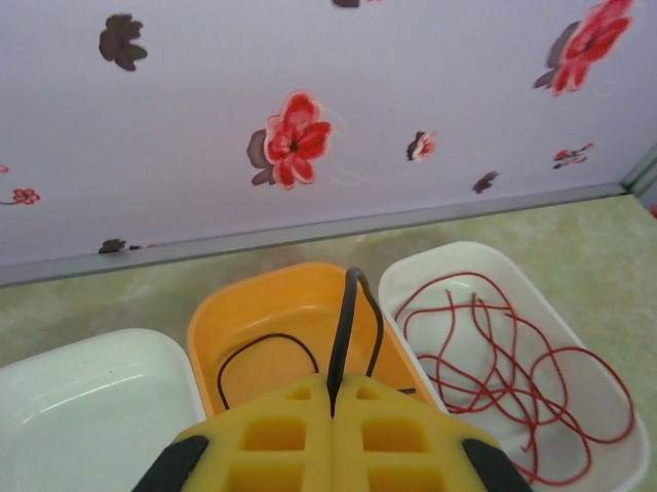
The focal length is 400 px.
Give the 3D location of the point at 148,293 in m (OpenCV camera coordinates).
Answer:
(-0.186, 0.050, 0.415)

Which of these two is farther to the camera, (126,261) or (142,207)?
(126,261)

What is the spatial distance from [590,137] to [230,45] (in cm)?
50.4

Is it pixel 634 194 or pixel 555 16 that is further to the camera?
pixel 634 194

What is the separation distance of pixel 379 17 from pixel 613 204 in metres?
0.50

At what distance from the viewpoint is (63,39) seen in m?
0.28

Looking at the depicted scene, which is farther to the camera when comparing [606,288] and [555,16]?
[606,288]

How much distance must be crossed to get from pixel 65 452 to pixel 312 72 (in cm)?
37.6

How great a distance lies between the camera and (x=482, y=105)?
45.3cm

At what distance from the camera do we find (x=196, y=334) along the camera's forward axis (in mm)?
331

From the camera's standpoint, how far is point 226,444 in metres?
0.06

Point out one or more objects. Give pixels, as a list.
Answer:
- black cable (349, 318)

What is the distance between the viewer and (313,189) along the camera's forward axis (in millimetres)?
478

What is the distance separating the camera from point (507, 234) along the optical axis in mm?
541

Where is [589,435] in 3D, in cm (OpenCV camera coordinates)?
(24.0, 17.4, 36.6)

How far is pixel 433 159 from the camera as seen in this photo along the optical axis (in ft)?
1.63

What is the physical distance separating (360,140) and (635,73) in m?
0.35

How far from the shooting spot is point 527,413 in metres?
0.38
